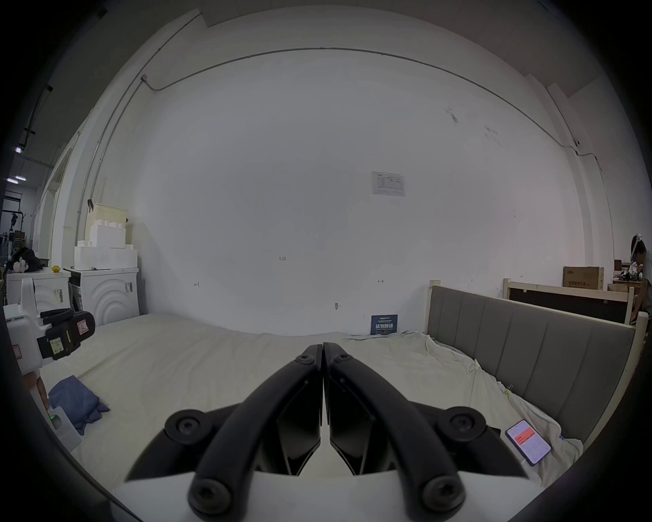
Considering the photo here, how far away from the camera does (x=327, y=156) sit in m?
1.175

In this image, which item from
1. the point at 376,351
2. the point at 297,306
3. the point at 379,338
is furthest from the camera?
the point at 297,306

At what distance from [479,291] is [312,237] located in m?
1.304

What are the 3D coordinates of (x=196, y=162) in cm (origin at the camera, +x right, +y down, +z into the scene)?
(-103.0, -78.2, 116.9)

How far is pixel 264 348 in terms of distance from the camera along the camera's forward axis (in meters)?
0.871

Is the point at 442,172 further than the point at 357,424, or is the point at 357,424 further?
the point at 442,172

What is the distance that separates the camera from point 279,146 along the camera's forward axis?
1.172 metres

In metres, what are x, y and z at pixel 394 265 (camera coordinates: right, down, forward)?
(0.427, 0.028, 1.170)

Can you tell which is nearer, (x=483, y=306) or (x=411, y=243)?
(x=483, y=306)

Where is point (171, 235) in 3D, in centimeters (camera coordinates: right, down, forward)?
(-119.2, -20.4, 116.7)

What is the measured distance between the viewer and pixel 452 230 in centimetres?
116.5

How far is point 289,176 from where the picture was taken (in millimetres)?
1173

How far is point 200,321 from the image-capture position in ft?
3.792

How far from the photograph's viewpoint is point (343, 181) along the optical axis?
1175mm

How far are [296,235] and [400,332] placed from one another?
922 millimetres

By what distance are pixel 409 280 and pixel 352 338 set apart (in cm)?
51.4

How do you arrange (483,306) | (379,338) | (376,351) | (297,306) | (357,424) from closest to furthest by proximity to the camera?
(357,424) < (483,306) < (376,351) < (379,338) < (297,306)

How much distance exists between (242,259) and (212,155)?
0.864 meters

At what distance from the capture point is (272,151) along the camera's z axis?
117.2 cm

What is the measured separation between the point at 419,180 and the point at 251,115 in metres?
1.387

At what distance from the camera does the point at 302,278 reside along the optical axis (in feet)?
3.826

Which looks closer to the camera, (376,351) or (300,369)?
(300,369)

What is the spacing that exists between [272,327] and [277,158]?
112.6 centimetres
